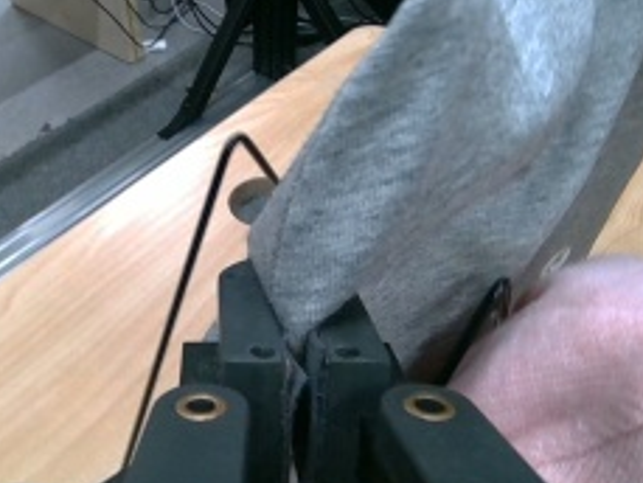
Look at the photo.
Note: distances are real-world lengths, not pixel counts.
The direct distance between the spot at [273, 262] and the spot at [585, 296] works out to 3in.
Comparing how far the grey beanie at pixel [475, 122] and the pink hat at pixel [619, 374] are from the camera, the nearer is the grey beanie.
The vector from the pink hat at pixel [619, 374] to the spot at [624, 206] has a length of 14in.
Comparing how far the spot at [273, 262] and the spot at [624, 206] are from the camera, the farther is the spot at [624, 206].
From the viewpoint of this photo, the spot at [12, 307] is 14in away.
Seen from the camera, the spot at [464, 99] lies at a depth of 4in.
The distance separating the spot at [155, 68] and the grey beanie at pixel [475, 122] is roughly 63in.
